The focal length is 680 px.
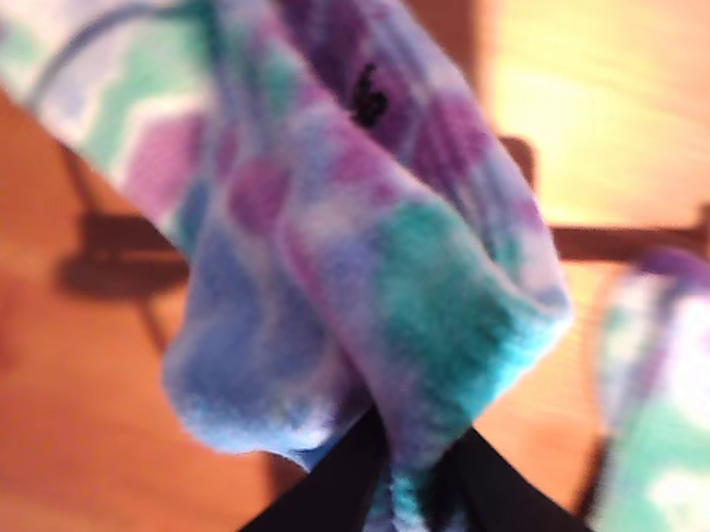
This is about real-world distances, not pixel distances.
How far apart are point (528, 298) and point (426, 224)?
2.2 centimetres

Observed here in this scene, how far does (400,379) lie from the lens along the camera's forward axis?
110 mm

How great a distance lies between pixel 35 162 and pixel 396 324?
15.4 centimetres

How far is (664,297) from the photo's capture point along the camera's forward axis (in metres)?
0.183

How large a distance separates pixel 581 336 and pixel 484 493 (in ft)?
0.424

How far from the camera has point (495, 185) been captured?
0.123 metres

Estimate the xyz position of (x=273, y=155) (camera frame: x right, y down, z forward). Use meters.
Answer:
(-0.017, -0.023, 0.143)

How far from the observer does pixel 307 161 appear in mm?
136

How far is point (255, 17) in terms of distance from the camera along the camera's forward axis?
148 millimetres

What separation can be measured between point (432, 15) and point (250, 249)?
0.089 metres

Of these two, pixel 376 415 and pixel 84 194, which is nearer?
pixel 376 415

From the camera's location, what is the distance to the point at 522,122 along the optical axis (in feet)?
0.631

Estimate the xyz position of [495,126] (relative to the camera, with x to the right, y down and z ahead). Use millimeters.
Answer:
(40, -40, 194)

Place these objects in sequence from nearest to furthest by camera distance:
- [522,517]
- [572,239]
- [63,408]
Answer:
[522,517], [572,239], [63,408]

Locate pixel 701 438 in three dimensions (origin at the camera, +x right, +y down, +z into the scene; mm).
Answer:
(102, 51, 194)

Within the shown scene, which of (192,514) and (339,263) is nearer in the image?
(339,263)

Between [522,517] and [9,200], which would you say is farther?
[9,200]

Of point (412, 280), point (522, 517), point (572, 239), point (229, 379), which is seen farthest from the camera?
point (572, 239)

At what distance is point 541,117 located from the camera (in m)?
0.191

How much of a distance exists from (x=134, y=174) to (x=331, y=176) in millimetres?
66

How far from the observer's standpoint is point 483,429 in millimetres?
223

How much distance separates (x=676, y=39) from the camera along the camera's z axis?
180 mm

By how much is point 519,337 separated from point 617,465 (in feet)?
0.382
